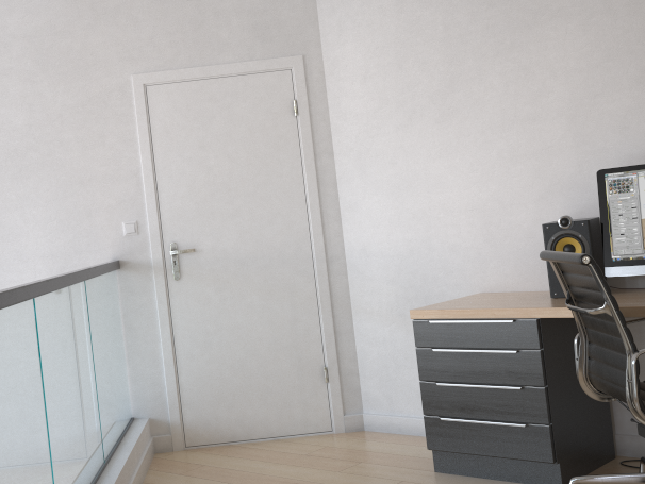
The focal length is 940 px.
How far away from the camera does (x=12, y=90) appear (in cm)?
518

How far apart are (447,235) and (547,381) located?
1.14 metres

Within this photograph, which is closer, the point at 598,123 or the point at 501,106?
the point at 598,123

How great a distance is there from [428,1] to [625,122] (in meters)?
1.20

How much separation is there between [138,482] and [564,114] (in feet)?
8.70

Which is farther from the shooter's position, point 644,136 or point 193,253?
point 193,253

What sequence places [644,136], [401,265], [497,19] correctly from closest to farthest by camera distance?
[644,136], [497,19], [401,265]

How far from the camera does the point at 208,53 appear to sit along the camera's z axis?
207 inches

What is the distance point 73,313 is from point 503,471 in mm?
1957

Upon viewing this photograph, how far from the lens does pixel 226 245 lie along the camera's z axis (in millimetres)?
5288

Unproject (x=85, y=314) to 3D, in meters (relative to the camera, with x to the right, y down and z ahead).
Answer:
(-1.06, 0.33, 4.18)

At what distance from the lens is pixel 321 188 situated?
5328 mm

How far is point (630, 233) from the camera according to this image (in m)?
4.10

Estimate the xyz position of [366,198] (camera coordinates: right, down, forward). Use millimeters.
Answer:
(239, -240, 5208)

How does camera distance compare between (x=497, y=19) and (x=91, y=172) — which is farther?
(x=91, y=172)

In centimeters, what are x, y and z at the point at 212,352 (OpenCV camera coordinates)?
(-62, 62, 529)

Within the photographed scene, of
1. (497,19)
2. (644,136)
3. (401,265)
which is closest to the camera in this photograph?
(644,136)

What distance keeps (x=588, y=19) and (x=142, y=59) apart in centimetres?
239

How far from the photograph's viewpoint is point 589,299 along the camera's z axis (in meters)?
3.52

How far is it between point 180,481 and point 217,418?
0.70m

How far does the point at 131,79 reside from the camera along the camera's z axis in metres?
5.23

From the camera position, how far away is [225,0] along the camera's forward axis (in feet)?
17.3

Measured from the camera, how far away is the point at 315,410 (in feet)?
17.5
